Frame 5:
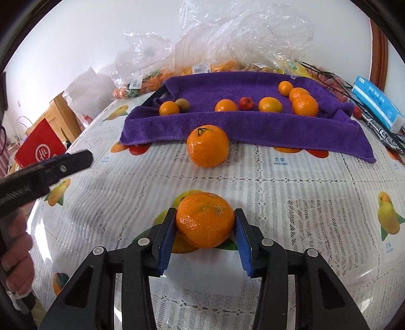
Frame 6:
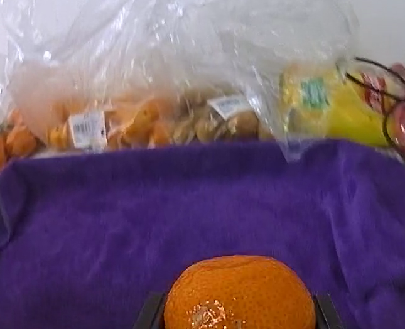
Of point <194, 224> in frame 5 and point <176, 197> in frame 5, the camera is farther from point <176, 197> in frame 5.
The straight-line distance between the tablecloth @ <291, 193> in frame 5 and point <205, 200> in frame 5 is 9 cm.
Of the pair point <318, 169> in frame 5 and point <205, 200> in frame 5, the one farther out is point <318, 169> in frame 5.
